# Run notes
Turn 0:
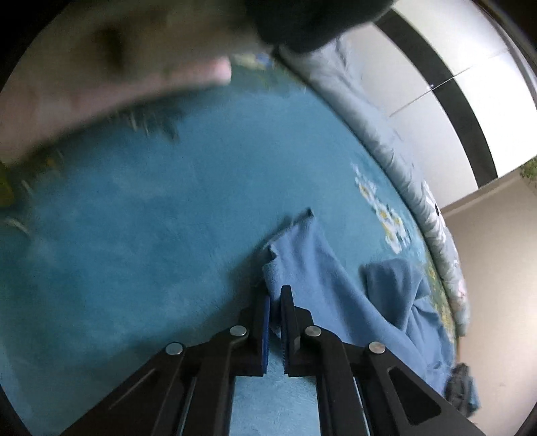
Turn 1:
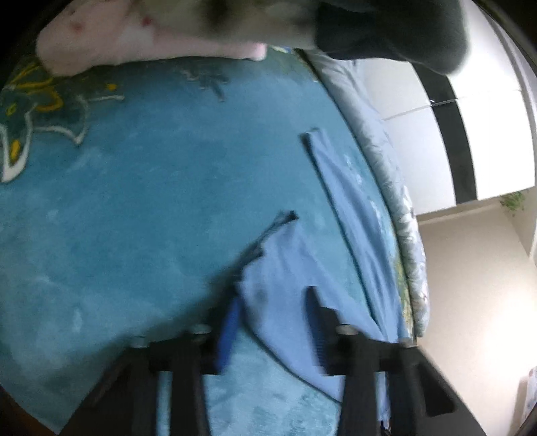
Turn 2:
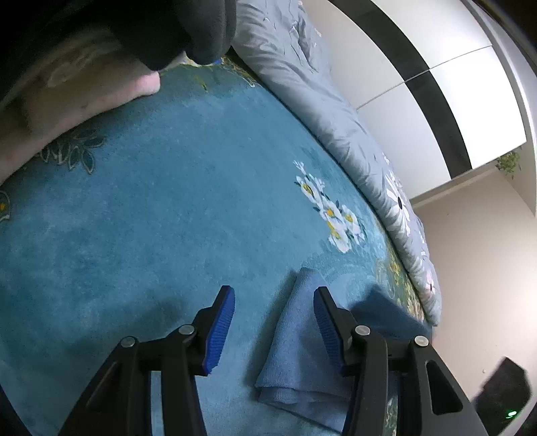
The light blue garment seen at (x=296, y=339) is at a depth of 19.1 cm.
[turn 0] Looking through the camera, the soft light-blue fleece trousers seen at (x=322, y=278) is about 16.9 cm away.
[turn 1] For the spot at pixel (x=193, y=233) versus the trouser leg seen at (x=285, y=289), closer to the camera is the spot at pixel (x=193, y=233).
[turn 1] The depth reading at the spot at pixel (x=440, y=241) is 244.4 cm.
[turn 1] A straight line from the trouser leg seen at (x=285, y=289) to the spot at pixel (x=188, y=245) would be 7.1 cm long.
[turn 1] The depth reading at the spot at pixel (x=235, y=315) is 8.8 cm.
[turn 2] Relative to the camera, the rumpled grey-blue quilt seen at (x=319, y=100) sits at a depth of 45.1 cm.
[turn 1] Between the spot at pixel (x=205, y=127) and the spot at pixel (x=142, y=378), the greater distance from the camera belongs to the spot at pixel (x=205, y=127).
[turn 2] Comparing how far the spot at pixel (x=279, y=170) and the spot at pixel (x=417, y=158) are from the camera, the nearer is the spot at pixel (x=279, y=170).
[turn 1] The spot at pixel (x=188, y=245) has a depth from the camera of 8.5 cm.
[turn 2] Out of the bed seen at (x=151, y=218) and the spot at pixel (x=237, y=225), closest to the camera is the bed seen at (x=151, y=218).
